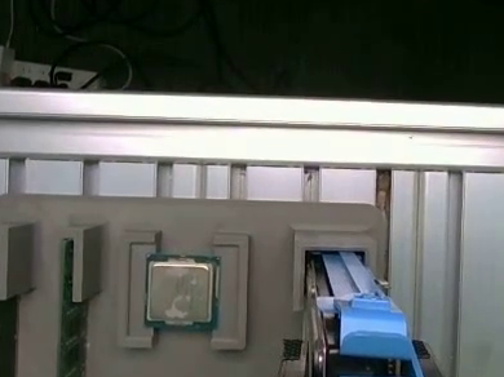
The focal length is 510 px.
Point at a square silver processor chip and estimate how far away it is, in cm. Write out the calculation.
Pixel: (181, 283)
Edges: (147, 290), (213, 293)
Apparent size = √((213 − 147)² + (293 − 290)²) = 66 px
Physical size ≈ 3.3 cm
Depth = focal length × physical size / apparent size = 510 × 3.3 / 66 = 25.5 cm
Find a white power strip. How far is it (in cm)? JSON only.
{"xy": [3, 67], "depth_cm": 107.5}
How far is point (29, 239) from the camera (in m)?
0.259
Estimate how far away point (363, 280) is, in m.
0.183
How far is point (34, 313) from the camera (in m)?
0.265
